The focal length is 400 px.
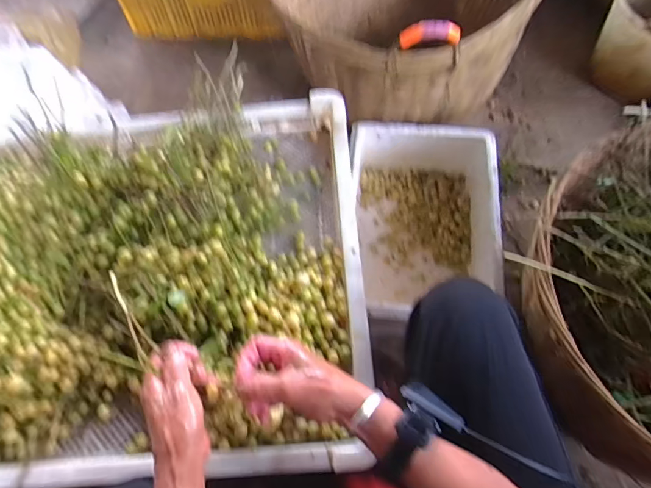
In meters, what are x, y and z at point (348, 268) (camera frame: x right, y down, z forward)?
(0.034, 0.037, 0.603)

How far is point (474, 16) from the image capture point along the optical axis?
1067mm

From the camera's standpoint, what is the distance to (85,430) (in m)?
0.560

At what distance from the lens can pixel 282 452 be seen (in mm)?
502

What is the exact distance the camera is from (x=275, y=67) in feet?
3.844

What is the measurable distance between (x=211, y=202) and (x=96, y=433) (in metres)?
0.362

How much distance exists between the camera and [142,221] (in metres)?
0.621

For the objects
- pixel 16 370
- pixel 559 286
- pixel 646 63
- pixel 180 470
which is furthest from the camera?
pixel 646 63

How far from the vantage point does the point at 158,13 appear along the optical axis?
1219 millimetres

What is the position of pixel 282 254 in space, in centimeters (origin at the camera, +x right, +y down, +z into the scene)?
(-7.0, 1.6, 64.8)

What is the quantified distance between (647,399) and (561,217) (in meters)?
0.290

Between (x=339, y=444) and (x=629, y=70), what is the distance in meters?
1.101

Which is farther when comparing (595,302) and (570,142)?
(570,142)

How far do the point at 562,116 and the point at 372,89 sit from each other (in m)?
0.583

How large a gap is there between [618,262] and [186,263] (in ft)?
1.942

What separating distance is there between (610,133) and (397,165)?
458 millimetres

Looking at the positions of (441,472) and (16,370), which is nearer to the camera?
(441,472)

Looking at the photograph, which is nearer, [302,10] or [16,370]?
[16,370]

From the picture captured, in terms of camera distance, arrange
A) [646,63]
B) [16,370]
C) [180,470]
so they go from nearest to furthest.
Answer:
1. [180,470]
2. [16,370]
3. [646,63]

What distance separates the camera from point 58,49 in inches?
43.92

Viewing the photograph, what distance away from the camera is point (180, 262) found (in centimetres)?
55.2

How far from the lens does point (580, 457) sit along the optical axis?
2.658 ft

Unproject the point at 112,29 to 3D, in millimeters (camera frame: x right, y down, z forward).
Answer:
(-702, -706, 1316)
